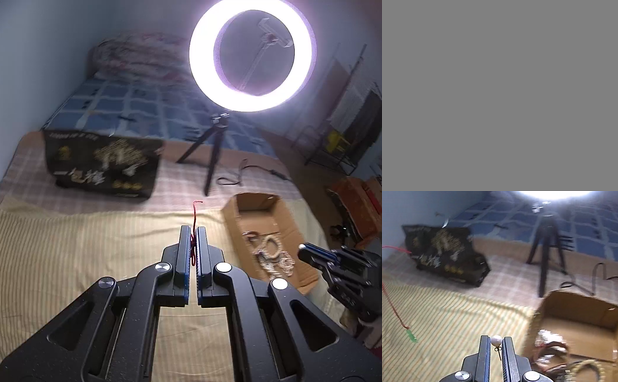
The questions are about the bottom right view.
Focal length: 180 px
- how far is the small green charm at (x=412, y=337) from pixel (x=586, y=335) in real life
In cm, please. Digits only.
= 34.3
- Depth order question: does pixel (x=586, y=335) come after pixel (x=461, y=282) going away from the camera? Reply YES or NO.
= NO.
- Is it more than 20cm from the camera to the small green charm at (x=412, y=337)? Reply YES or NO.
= YES.
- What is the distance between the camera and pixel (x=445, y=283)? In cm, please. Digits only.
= 44.6
